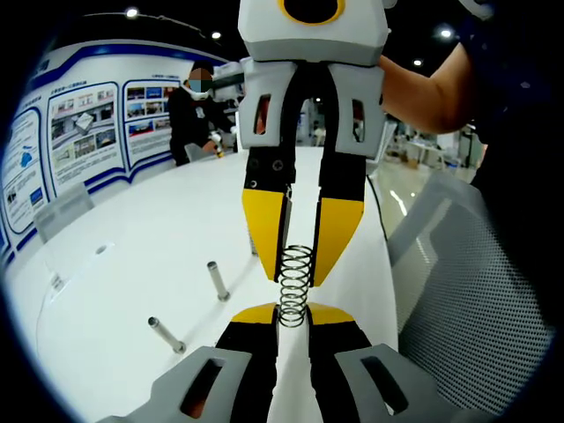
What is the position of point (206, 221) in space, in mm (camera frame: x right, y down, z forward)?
(-186, 12, 399)

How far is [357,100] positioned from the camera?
0.081 metres

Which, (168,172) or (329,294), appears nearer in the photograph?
(329,294)

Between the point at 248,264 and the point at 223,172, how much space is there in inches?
26.07

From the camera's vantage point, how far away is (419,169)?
424.5 cm

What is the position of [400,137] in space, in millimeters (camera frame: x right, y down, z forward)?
(3586, -2530, 4798)

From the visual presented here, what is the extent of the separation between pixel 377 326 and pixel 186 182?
2.676 feet

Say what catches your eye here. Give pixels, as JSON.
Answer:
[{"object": "mesh chair", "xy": [458, 265]}]

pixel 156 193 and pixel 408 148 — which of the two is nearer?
pixel 156 193

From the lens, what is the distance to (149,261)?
268mm

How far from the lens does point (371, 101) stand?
0.261ft

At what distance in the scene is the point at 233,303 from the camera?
0.688 feet

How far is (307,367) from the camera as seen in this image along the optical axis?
13.7cm

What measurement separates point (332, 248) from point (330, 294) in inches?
6.38

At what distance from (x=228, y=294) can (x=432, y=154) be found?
20.432 ft

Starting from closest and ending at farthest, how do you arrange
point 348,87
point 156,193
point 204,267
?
point 348,87 → point 204,267 → point 156,193

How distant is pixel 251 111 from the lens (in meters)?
0.089

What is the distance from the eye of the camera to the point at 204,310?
195 millimetres
